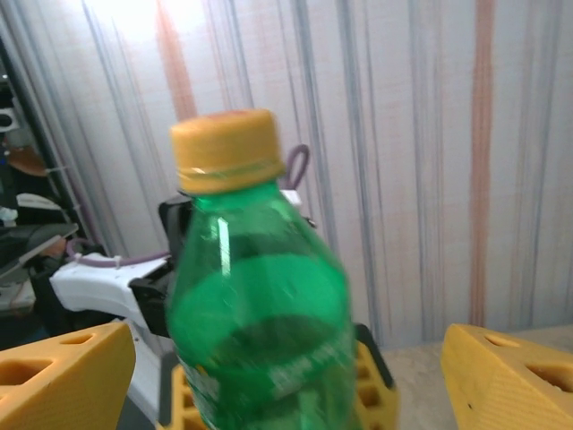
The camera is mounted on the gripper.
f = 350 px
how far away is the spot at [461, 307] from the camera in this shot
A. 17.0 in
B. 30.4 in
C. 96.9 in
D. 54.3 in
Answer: B. 30.4 in
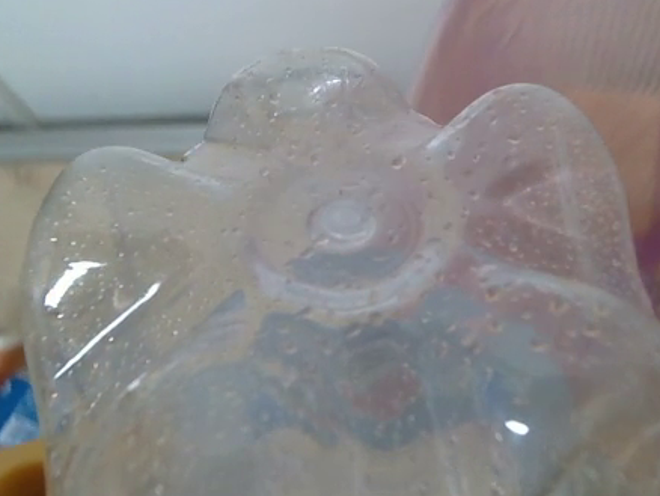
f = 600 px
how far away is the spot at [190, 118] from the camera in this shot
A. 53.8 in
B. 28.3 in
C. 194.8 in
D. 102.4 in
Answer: B. 28.3 in
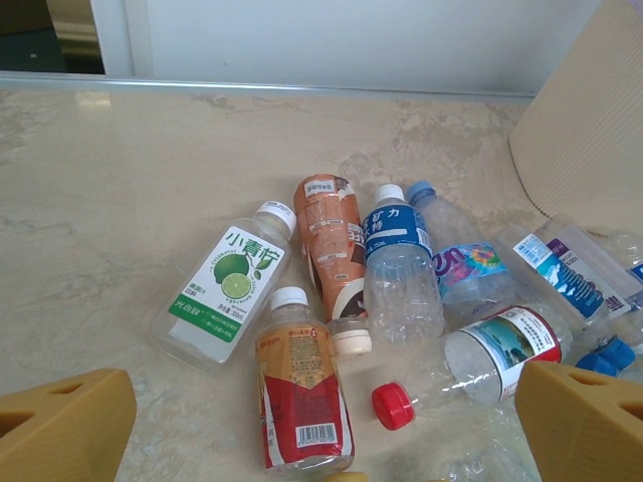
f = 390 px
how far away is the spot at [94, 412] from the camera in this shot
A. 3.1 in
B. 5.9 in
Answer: A. 3.1 in
